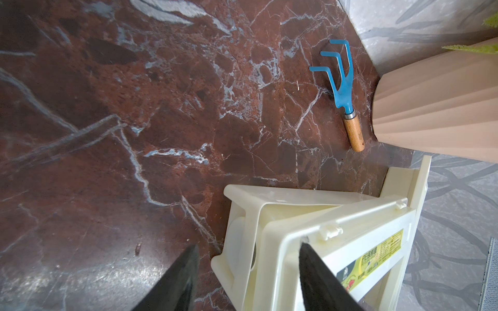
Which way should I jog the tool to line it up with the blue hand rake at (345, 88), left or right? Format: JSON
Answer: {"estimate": "right"}
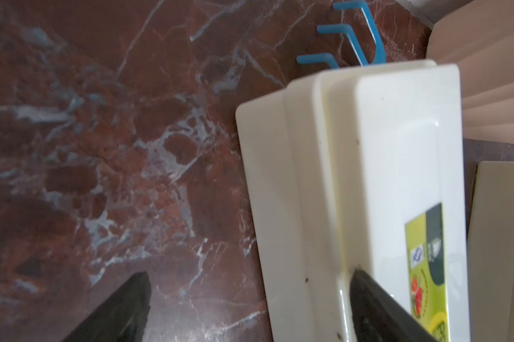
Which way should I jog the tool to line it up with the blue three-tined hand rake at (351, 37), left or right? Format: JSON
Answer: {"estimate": "right"}
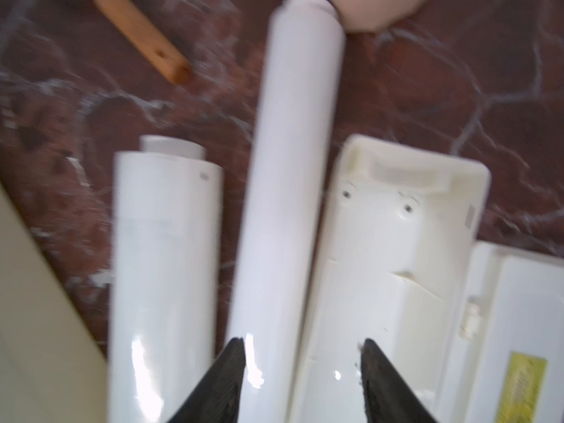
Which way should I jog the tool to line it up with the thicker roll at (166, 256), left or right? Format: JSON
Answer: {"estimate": "left"}
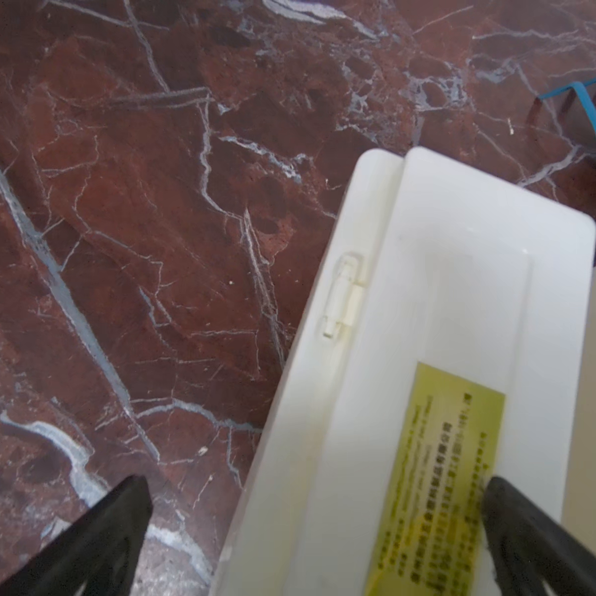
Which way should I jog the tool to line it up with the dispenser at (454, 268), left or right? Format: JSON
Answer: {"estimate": "right"}
